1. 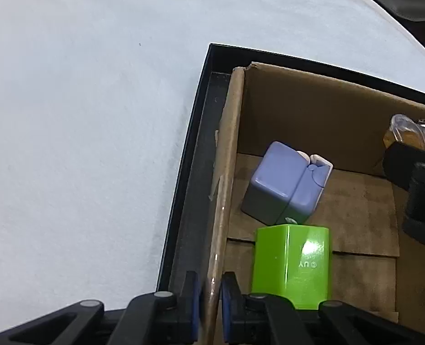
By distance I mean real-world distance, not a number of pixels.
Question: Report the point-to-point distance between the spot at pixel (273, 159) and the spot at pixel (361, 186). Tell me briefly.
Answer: My estimate is 9.2 cm.

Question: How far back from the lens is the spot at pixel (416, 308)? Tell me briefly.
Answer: Somewhere near 18.1 cm.

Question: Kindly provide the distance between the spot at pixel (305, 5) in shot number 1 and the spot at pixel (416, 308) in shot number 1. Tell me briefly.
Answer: That's roughly 34.6 cm.

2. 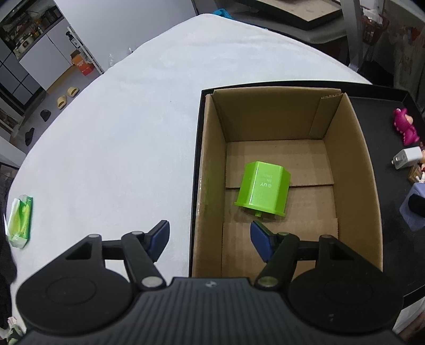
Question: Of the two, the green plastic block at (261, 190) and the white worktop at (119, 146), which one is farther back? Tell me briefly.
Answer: That would be the white worktop.

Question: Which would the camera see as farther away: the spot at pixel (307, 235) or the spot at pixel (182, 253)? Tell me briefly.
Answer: That would be the spot at pixel (182, 253).

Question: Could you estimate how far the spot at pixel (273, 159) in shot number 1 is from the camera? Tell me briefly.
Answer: About 20.4 cm.

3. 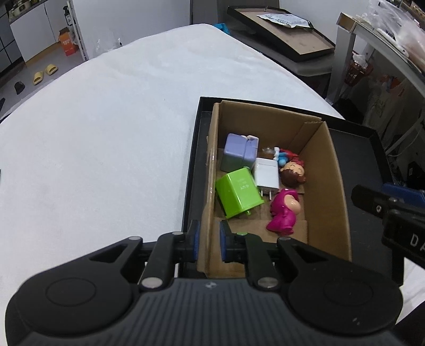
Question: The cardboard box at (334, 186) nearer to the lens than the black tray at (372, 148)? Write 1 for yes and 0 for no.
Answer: 1

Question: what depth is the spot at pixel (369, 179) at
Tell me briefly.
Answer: I'd estimate 29.9 cm.

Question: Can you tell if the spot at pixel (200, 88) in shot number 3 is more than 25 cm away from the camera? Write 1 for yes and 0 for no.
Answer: 1

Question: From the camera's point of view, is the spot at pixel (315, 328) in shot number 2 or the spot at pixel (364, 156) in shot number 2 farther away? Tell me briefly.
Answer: It's the spot at pixel (364, 156) in shot number 2.

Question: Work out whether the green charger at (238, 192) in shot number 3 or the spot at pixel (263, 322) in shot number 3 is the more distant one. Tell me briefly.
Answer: The green charger at (238, 192) in shot number 3 is farther.

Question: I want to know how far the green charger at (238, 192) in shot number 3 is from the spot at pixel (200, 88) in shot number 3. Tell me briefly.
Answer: Roughly 25.7 cm.

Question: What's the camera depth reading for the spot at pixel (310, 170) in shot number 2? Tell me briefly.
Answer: I'd say 22.2 cm.

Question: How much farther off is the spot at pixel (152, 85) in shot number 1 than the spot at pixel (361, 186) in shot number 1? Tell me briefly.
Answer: Roughly 4.3 cm farther from the camera.

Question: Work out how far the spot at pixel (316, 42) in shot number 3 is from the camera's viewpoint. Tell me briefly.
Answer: It's about 61.0 cm away.

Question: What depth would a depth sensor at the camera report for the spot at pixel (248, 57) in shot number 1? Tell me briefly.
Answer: I'd estimate 27.6 cm.

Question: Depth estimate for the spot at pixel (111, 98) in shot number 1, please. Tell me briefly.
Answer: 28.1 cm or so.

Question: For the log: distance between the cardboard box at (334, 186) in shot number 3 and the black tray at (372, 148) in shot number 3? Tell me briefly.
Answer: roughly 27.3 cm

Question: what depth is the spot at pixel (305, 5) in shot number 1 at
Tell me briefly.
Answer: I'd say 36.4 cm.

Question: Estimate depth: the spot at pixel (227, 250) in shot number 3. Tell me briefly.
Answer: Around 9.6 cm.

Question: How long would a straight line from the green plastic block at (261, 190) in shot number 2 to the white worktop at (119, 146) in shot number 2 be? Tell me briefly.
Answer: Estimated: 26.8 cm.

